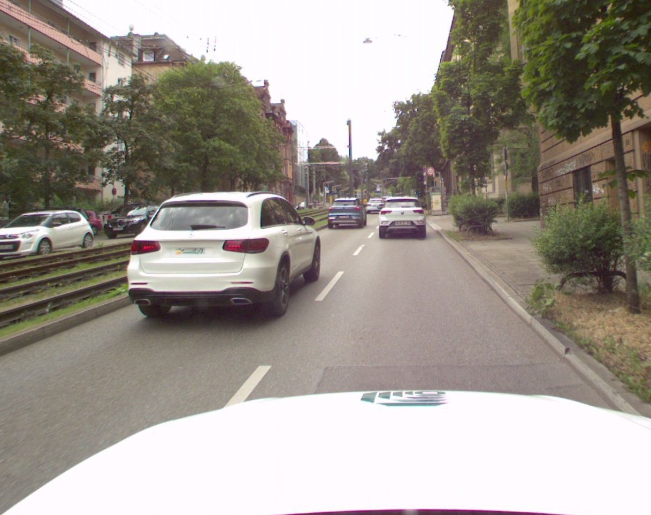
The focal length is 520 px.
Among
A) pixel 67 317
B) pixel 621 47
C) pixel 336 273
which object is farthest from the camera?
pixel 336 273

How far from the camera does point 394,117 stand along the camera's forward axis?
147 ft

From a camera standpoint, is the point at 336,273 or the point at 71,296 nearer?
the point at 71,296

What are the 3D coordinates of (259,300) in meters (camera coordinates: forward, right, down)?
(6.08, -0.69, 0.45)

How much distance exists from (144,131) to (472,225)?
23.3m

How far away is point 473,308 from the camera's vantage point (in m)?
6.96

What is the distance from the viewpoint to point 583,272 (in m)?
5.77

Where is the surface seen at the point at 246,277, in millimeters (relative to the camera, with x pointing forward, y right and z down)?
(5806, -802, 193)

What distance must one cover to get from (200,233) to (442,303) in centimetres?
354

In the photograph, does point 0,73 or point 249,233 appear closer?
point 249,233

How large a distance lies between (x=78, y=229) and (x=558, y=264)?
17816mm

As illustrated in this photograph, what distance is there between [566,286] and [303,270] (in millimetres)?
4145

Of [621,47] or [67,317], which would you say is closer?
[621,47]

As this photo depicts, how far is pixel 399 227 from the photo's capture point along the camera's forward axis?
18218 mm

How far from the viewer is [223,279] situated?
579 centimetres

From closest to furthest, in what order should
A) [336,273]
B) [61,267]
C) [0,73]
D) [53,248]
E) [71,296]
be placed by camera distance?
[71,296] < [336,273] < [61,267] < [53,248] < [0,73]

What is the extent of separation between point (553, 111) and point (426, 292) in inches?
153

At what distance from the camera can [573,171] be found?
14482 millimetres

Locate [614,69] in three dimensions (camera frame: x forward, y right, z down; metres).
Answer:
(4.03, 2.50, -1.59)

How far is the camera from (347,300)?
7.87 meters

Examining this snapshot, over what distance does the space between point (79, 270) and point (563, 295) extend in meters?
11.0

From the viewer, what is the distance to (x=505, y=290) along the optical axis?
736 centimetres

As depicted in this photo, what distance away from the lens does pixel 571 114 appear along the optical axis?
195 inches
